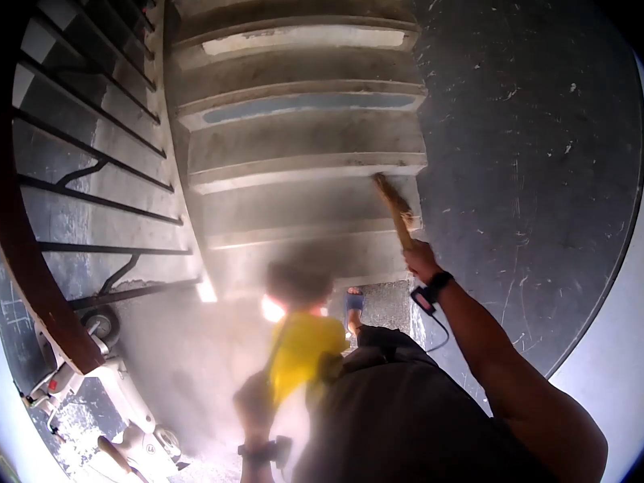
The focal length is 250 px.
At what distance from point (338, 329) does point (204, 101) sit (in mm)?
960

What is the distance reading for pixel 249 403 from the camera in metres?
0.351

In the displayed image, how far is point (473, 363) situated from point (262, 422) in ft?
1.251

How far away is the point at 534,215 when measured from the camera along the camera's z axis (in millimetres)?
429

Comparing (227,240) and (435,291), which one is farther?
(227,240)

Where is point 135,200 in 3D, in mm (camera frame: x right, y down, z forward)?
(-1244, -294, 1293)

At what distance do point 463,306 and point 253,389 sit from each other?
40.5 cm

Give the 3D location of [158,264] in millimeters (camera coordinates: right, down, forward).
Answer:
(-1042, 131, 1329)

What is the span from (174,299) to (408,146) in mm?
1430

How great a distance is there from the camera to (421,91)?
81.2cm

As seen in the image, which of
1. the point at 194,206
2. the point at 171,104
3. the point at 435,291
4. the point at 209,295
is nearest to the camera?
the point at 435,291

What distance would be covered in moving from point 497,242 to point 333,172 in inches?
27.22

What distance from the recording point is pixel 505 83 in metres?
0.406

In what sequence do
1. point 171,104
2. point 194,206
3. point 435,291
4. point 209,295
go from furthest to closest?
point 209,295 → point 194,206 → point 171,104 → point 435,291

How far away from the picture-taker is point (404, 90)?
823mm

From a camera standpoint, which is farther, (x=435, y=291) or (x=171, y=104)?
(x=171, y=104)

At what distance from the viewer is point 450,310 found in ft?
1.366

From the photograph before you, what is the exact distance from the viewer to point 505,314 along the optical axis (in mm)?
545

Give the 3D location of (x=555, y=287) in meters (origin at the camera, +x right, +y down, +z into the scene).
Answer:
(0.533, 0.092, 0.363)

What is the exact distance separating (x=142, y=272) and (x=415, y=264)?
5.429 ft

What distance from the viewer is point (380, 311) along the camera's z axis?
129.9 cm

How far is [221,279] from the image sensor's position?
1.199 m
